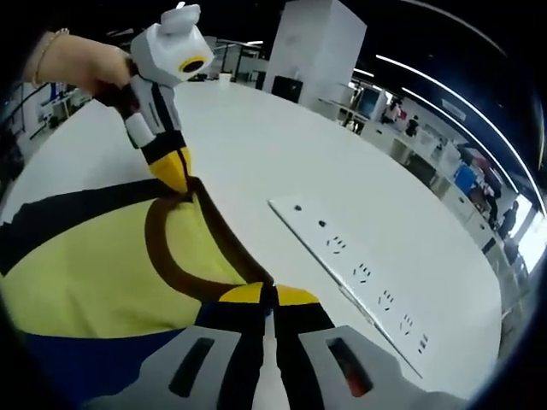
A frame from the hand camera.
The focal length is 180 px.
The estimated depth of pixel (359, 196) from the camera is 27.7 cm.
Looking at pixel (202, 266) and pixel (313, 62), the one further back is pixel (313, 62).
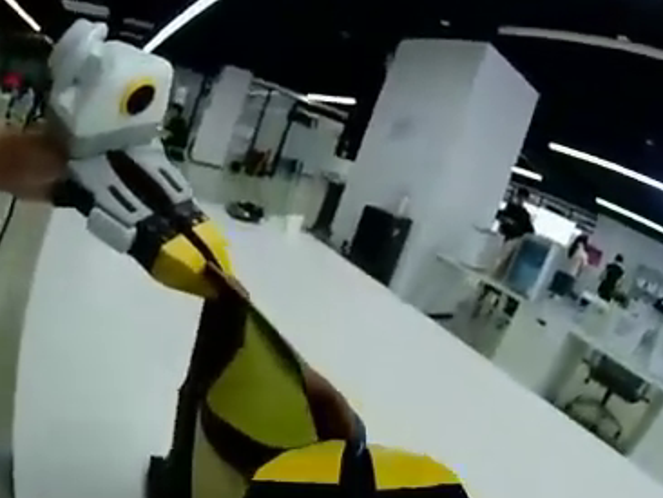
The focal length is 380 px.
The estimated depth of pixel (573, 323) from the camera is 207.0 cm.
Looking at pixel (468, 239) and pixel (269, 80), the one further back is pixel (269, 80).
